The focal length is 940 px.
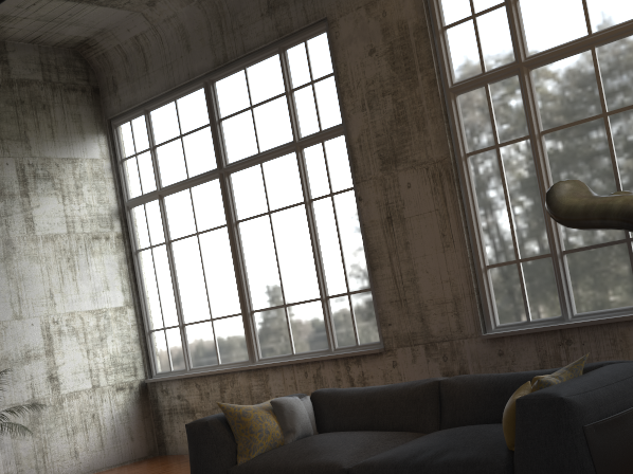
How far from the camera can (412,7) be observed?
8.89 meters

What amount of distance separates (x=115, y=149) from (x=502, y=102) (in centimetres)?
555

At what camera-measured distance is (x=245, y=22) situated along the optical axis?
1034 centimetres

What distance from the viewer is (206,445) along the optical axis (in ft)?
19.9

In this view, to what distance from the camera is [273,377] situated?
33.8 feet

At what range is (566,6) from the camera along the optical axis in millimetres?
7965

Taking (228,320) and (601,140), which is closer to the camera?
(601,140)

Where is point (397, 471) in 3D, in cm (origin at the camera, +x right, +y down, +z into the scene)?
(44, 127, 503)

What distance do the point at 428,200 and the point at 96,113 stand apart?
5.14 meters

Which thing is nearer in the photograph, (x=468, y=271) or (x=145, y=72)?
(x=468, y=271)

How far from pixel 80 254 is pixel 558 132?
19.9ft

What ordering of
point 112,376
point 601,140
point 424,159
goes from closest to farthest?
1. point 601,140
2. point 424,159
3. point 112,376

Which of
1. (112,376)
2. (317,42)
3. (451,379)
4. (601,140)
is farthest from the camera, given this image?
(112,376)

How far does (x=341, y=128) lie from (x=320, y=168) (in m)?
0.51

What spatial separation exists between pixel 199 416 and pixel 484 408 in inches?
242

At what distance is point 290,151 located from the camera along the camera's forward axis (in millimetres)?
10064

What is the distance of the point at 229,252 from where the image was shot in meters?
10.8

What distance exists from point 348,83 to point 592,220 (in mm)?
8222

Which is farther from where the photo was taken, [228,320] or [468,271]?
[228,320]

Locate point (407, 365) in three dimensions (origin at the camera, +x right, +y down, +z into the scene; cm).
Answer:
(88, 125, 910)

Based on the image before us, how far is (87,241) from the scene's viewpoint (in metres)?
11.5

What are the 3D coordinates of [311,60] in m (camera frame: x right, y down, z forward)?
(-0.05, -1.82, 9.82)

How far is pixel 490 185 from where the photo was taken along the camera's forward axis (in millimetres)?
8503
